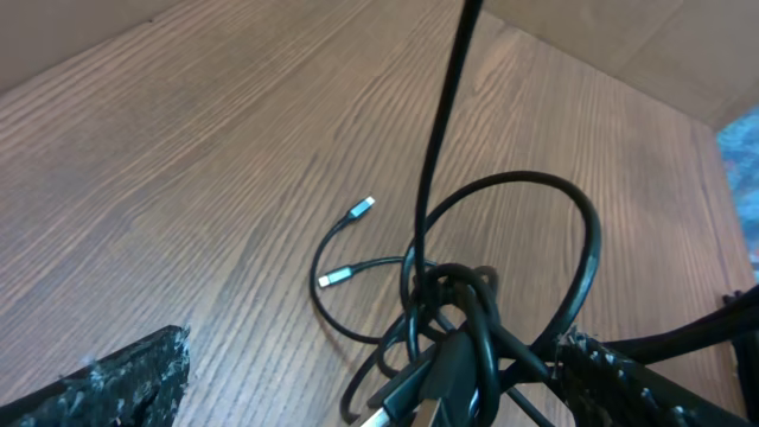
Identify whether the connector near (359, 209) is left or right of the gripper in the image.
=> left
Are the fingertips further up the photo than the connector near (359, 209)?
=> no
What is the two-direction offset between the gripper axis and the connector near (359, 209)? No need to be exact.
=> left 2 centimeters / down 9 centimeters
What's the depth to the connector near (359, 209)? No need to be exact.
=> 37 centimeters
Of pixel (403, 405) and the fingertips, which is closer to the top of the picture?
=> the fingertips
